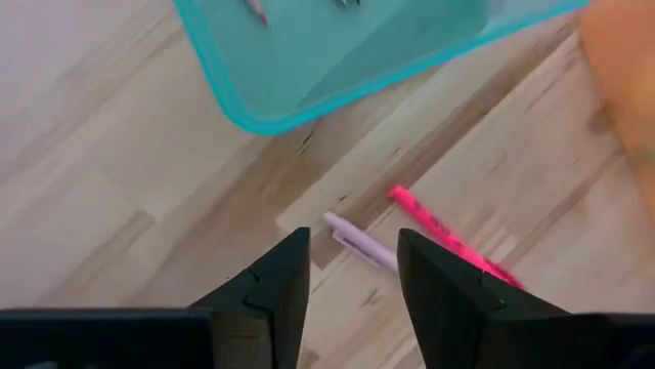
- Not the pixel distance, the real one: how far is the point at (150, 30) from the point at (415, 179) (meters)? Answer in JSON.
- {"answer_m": 0.176}
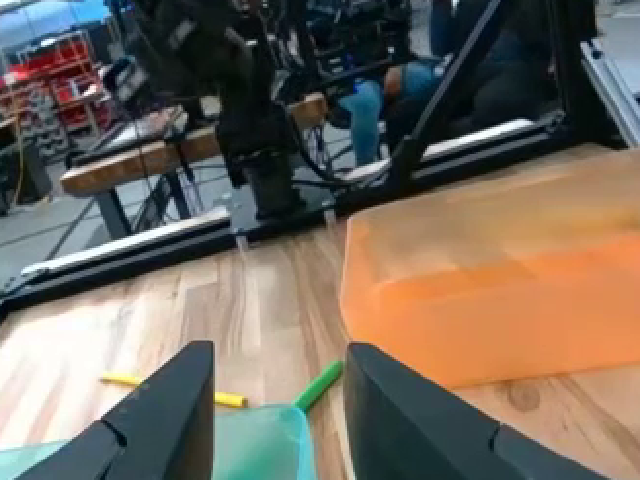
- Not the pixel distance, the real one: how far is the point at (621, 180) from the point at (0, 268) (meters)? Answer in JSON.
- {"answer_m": 4.233}
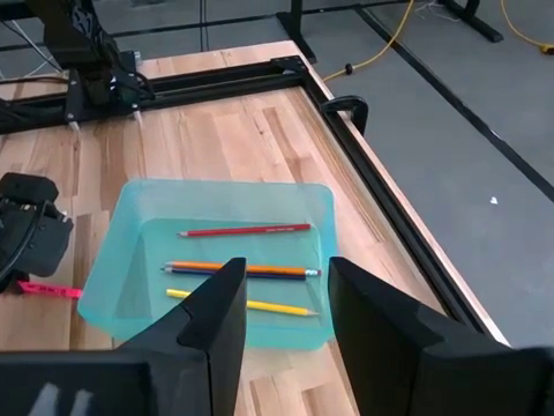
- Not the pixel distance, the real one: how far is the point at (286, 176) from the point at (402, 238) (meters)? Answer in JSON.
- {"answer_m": 0.186}
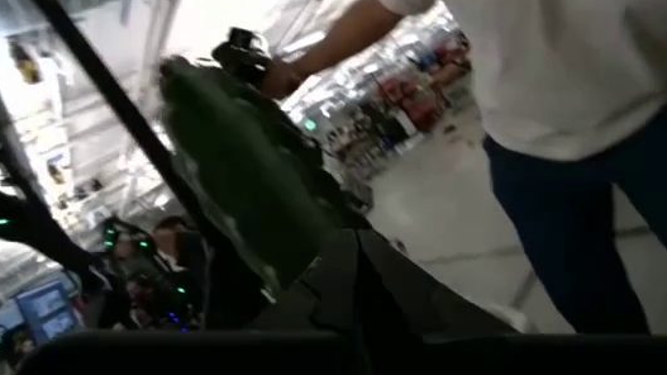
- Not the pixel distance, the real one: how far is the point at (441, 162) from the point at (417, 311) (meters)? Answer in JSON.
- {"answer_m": 4.992}
